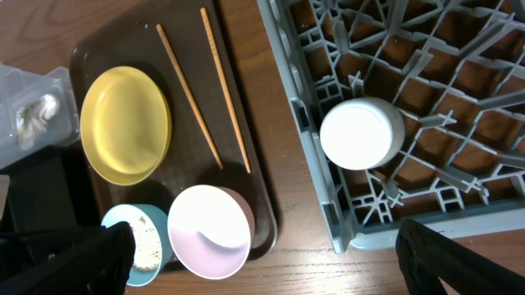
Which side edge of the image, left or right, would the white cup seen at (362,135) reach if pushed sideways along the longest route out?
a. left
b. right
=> a
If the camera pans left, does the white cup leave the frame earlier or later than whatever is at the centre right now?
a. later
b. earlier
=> b
